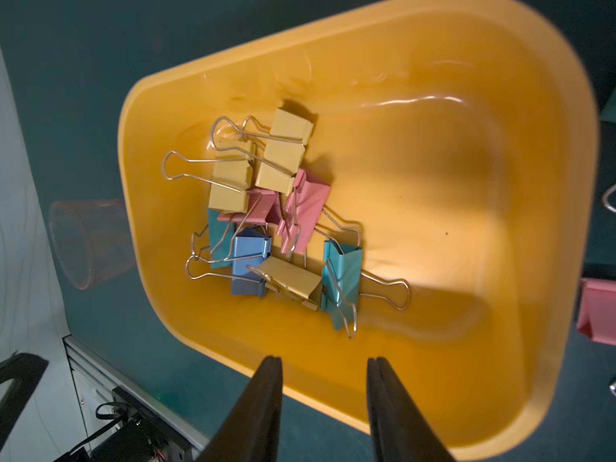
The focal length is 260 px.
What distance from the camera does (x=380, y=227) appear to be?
0.538 feet

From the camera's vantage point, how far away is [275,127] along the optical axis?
0.559ft

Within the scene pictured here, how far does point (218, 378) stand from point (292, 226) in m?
0.211

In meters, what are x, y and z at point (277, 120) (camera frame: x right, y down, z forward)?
(-0.020, -0.067, 0.168)

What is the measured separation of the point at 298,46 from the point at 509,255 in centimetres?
13.5

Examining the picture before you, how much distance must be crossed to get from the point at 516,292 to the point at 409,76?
109 millimetres

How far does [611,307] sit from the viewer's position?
0.359 feet

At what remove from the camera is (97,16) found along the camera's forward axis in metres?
0.284

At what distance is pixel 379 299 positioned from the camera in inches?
6.87

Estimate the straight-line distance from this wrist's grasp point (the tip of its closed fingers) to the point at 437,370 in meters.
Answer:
0.084

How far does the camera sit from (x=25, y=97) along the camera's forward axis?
429 millimetres

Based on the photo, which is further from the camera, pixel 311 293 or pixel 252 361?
pixel 311 293

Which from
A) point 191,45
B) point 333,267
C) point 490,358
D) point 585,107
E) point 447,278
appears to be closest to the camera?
point 585,107

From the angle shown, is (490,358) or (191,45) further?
(191,45)

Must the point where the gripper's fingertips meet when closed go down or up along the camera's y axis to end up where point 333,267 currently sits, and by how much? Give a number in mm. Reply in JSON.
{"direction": "up", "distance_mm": 27}

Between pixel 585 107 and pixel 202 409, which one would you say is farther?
pixel 202 409

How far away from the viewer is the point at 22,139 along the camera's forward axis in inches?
18.27

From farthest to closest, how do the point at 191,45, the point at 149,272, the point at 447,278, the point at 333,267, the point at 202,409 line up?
1. the point at 202,409
2. the point at 191,45
3. the point at 149,272
4. the point at 333,267
5. the point at 447,278

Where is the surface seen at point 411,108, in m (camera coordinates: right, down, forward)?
(0.058, -0.064, 0.141)

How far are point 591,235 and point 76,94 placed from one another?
51.4 centimetres

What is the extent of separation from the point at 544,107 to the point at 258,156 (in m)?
0.162

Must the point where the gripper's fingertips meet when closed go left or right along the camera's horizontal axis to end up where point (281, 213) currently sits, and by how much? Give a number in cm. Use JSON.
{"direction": "left", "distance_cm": 2.4}

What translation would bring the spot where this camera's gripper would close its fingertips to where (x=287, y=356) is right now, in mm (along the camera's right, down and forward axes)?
(-17, 25, 69)

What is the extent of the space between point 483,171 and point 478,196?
0.47 inches

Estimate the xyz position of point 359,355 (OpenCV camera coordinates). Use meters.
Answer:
(0.032, 0.071, 0.160)

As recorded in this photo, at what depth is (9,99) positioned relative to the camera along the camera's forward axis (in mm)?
452

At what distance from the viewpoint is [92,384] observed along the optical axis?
517mm
